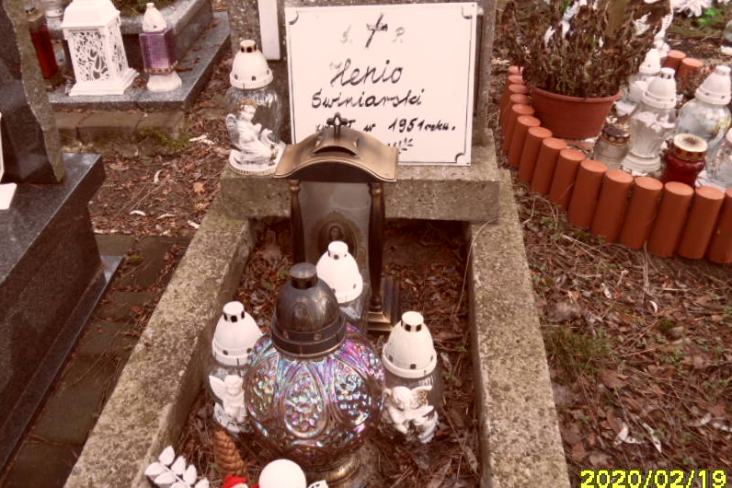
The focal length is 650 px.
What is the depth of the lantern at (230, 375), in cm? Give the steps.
Edges: (242, 303), (223, 428)
Physical size ≈ 20.8 cm
Size in pixels = √((242 − 223)² + (428 − 303)²) = 126 px
Distance = focal length × physical size ÷ size in pixels = 650 × 20.8 ÷ 126 = 107.3 cm
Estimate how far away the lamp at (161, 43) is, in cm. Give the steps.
Edges: (151, 2), (165, 92)
Physical size ≈ 28.8 cm
Size in pixels = √((165 − 151)² + (92 − 2)²) = 91 px
Distance = focal length × physical size ÷ size in pixels = 650 × 28.8 ÷ 91 = 205.7 cm
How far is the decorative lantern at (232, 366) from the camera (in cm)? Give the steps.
Edges: (242, 303), (223, 428)
Physical size ≈ 20.8 cm
Size in pixels = √((242 − 223)² + (428 − 303)²) = 126 px
Distance = focal length × physical size ÷ size in pixels = 650 × 20.8 ÷ 126 = 107.3 cm
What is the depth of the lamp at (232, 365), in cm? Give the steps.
Edges: (242, 304), (223, 428)
Physical size ≈ 20.7 cm
Size in pixels = √((242 − 223)² + (428 − 304)²) = 125 px
Distance = focal length × physical size ÷ size in pixels = 650 × 20.7 ÷ 125 = 107.6 cm
